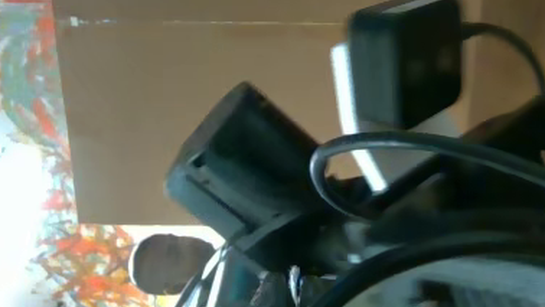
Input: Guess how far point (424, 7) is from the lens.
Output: Close to 0.162 m.
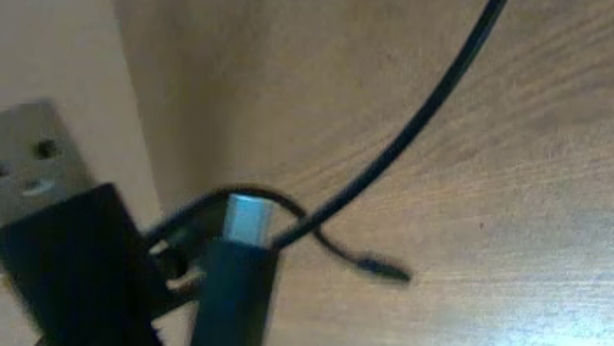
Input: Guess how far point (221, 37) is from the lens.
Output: Close to 0.538 m.
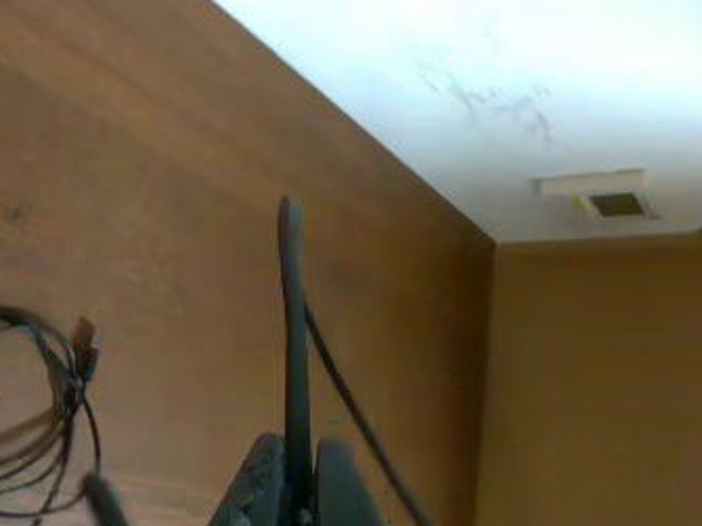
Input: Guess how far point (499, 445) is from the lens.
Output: Close to 1.030 m.
